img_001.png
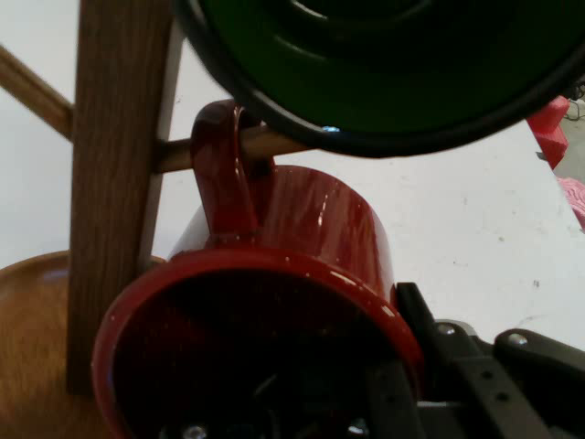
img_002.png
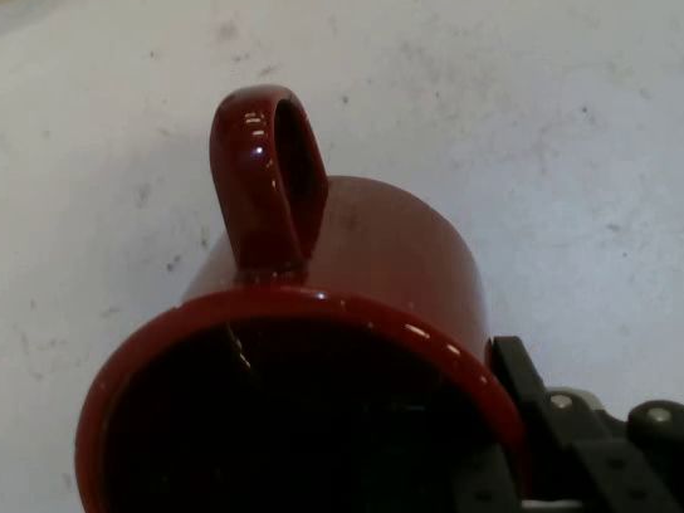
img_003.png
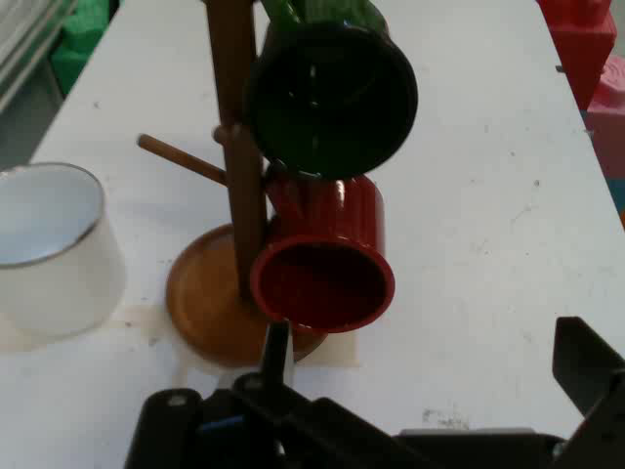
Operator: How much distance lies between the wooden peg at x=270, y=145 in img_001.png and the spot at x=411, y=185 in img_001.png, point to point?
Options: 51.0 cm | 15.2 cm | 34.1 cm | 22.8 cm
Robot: 34.1 cm
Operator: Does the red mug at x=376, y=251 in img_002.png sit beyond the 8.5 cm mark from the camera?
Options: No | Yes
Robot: Yes
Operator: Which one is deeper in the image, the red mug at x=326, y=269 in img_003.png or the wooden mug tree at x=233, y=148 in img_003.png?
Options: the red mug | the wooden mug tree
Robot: the red mug
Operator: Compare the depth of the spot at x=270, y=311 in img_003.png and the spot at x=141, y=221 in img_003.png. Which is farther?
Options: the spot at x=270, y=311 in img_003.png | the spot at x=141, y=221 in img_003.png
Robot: the spot at x=141, y=221 in img_003.png
